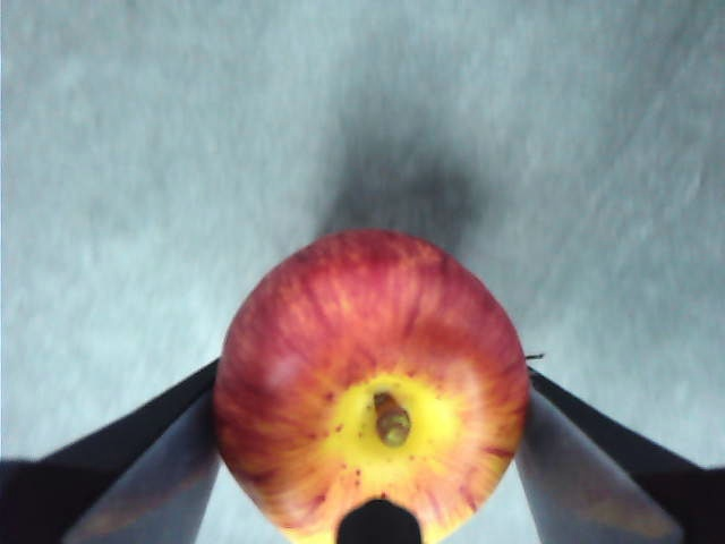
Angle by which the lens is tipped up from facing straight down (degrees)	10
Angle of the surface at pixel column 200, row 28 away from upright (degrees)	90
